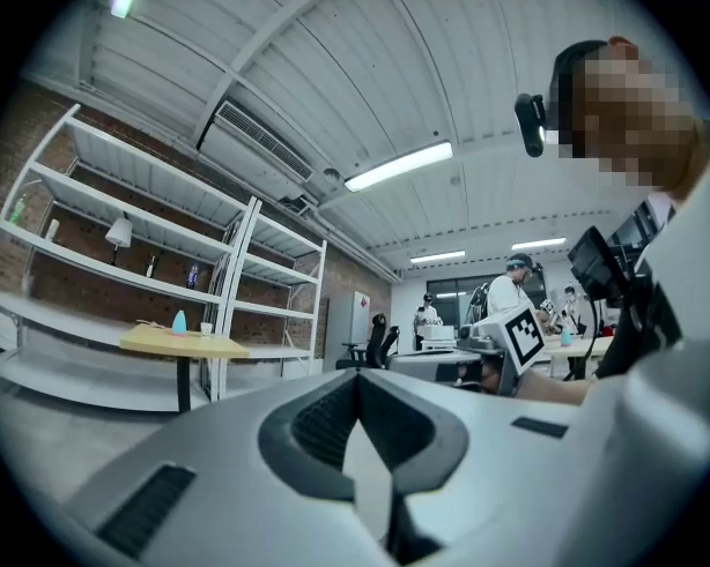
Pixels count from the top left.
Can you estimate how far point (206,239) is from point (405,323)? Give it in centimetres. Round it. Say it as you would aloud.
Four hundred ninety-nine centimetres.
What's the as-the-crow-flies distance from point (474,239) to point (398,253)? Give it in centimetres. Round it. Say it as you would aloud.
One hundred eighty-two centimetres.
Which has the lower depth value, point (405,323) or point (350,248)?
Point (350,248).
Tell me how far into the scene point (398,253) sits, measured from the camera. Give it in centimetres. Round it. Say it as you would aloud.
Four hundred twenty-seven centimetres.
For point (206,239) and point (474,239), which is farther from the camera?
Point (474,239).
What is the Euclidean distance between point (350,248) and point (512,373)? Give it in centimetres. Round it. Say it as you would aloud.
Three hundred thirty-five centimetres.
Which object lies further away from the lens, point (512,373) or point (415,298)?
Point (415,298).
